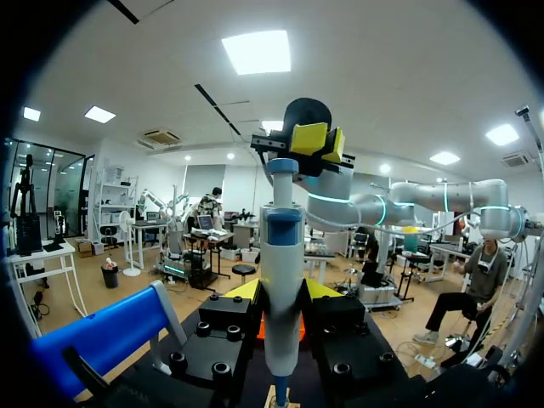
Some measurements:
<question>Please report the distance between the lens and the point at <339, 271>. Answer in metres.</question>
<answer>Roughly 3.493 m</answer>
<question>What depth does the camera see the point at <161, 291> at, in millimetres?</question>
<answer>Roughly 219 mm</answer>
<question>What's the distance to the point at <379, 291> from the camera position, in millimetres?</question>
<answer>Roughly 1799 mm</answer>
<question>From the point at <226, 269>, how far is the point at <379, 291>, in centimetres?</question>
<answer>Roughly 251.3 cm</answer>
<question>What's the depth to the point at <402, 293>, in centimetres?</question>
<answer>Roughly 214.7 cm</answer>
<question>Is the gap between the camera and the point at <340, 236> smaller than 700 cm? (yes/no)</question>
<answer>Yes</answer>
